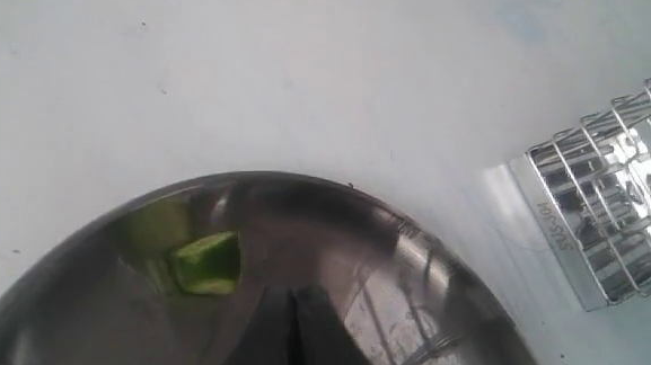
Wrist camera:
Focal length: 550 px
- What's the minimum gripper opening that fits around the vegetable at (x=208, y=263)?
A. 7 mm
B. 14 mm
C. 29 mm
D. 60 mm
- C.
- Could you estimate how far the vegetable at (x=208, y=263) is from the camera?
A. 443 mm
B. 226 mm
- B.
